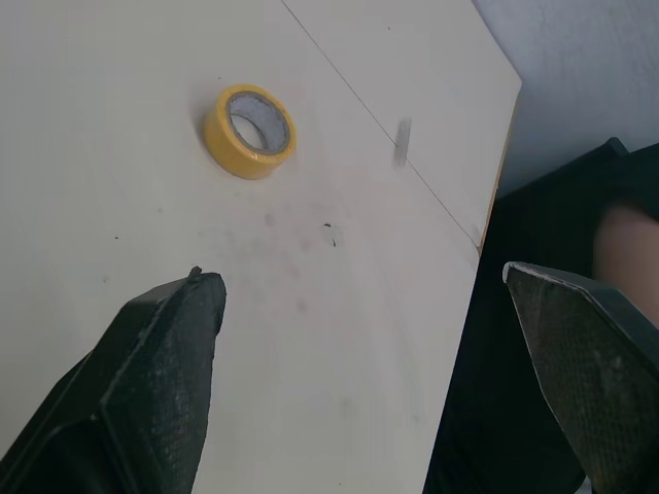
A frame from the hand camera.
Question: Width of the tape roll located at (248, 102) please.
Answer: 1.6 inches.

